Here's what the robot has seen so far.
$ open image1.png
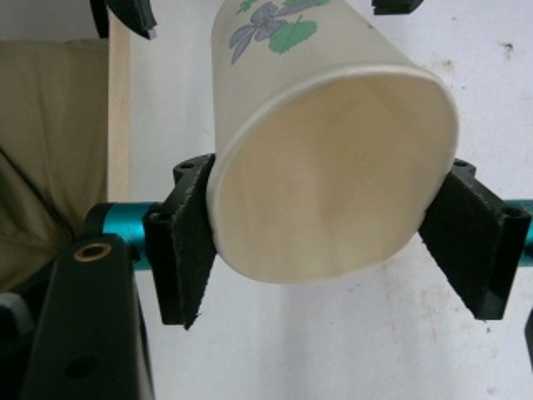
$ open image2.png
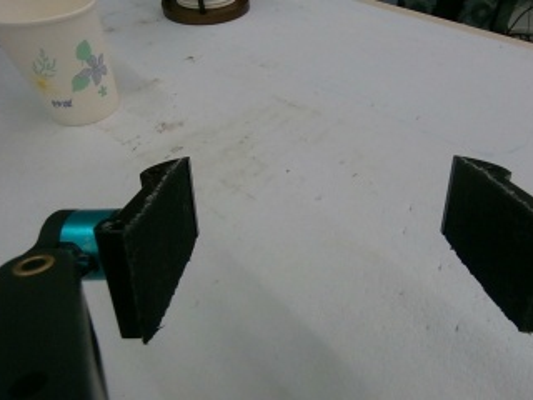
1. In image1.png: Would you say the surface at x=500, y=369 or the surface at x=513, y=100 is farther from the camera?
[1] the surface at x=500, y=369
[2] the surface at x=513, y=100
[2]
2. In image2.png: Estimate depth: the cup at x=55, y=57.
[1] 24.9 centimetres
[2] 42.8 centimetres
[1]
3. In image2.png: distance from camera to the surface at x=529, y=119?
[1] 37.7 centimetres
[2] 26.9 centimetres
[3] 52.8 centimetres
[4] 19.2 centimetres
[2]
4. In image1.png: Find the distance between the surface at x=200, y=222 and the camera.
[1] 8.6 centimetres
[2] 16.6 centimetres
[1]
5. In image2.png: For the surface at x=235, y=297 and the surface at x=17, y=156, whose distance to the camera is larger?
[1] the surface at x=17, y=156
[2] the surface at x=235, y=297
[1]
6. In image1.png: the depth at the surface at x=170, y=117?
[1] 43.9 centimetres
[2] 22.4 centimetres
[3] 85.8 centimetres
[2]
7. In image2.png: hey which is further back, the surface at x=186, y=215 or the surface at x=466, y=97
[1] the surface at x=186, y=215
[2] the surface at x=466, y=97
[2]
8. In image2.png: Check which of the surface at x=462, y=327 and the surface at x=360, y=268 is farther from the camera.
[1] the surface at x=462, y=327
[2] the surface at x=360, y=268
[2]
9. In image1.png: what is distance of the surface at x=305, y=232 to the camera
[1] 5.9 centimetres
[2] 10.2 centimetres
[2]
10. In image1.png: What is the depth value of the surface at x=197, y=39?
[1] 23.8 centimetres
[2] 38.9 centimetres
[1]
